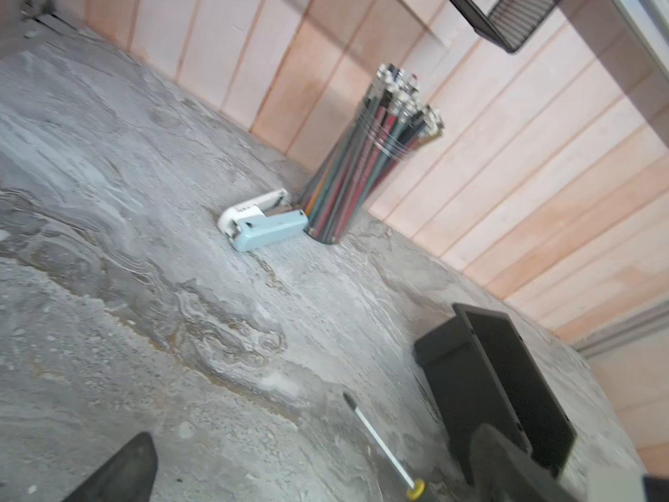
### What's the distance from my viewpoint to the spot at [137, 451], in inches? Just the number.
3.1

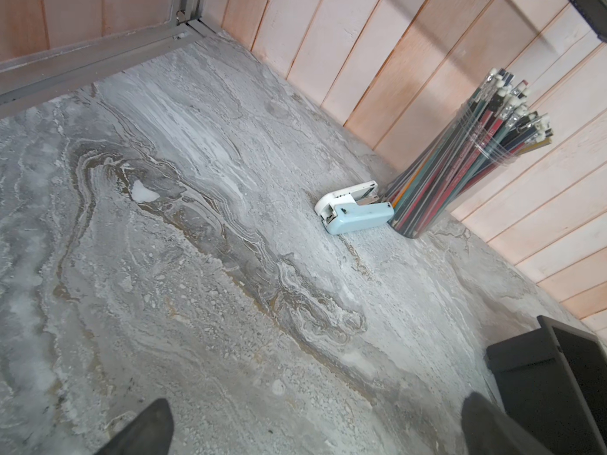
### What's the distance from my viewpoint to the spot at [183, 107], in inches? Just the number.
12.8

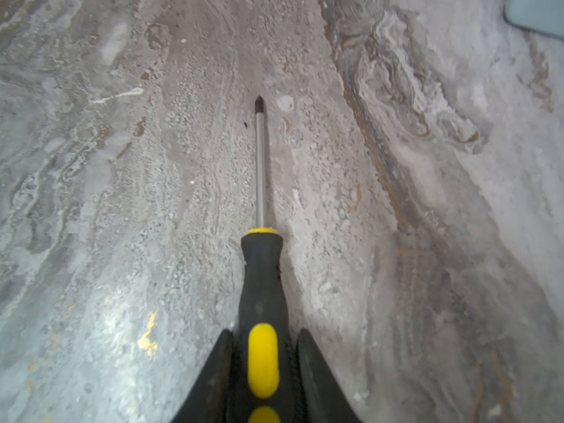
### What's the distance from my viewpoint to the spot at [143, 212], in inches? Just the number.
4.4

